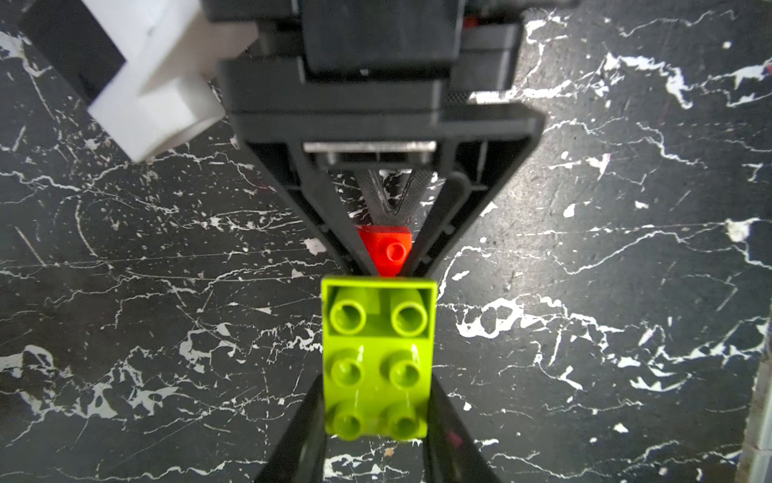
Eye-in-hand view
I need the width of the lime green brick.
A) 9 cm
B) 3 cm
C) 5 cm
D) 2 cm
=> B
